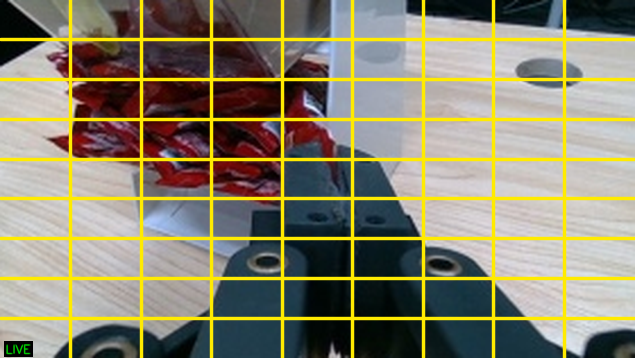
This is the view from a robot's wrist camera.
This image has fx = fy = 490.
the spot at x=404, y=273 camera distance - 0.07 metres.
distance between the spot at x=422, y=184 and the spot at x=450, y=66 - 0.16 metres.
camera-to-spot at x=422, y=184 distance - 0.33 metres.
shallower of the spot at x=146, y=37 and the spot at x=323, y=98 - The spot at x=146, y=37.
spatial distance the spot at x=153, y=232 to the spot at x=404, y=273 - 0.27 metres.
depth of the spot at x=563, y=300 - 0.26 metres.
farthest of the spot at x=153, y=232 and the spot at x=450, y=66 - The spot at x=450, y=66.
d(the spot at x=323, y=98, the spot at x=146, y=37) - 0.08 metres.
